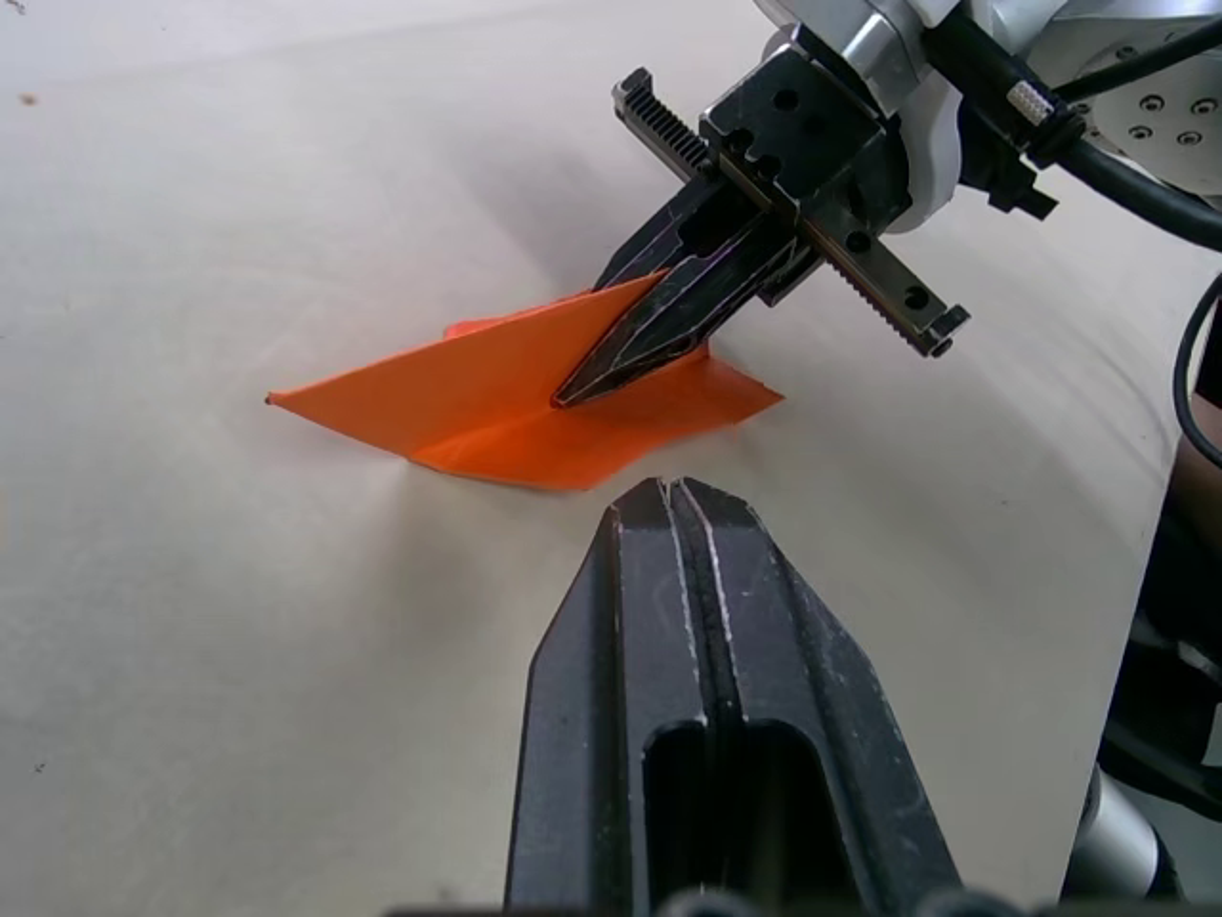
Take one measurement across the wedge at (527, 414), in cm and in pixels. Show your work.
Physical span ≈ 4.1 cm
Edge pixels: (503, 318), (547, 488)
Apparent span = √((547 − 503)² + (488 − 318)²) = 176 px
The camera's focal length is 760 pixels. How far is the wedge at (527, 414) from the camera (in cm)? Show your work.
Depth = focal length × physical span ÷ apparent span = 760 × 4.1 ÷ 176 = 17.7 cm
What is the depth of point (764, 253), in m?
0.20
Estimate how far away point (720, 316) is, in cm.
20.1
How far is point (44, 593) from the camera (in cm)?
14.4
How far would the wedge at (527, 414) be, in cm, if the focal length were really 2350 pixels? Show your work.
Depth = focal length × physical span ÷ apparent span = 2350 × 4.1 ÷ 176 = 54.7 cm
